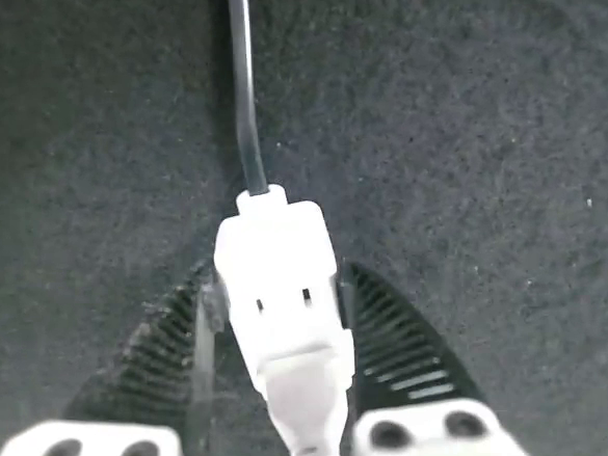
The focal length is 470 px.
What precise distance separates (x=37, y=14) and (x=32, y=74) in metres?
0.013

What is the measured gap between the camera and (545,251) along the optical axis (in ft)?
0.474

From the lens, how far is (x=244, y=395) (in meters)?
0.155

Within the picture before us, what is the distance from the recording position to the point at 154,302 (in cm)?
13.5

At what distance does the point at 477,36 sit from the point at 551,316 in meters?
0.096

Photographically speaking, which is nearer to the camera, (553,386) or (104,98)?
(104,98)

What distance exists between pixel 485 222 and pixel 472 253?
0.011 metres

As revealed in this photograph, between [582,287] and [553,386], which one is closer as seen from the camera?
[582,287]

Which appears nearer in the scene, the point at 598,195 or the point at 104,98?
the point at 104,98

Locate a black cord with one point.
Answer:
[243,96]

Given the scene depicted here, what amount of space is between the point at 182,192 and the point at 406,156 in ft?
0.195

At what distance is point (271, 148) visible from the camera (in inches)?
4.67

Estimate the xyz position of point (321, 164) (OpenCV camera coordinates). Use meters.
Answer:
(0.005, -0.017, 0.122)

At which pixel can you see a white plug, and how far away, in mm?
(279,284), 117 mm

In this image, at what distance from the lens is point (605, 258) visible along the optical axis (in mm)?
149

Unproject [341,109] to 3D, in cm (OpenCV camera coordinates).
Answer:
(0.9, -2.9, 11.6)

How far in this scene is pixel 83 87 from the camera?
0.350 ft

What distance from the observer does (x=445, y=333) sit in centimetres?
15.5

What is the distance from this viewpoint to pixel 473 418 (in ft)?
0.262
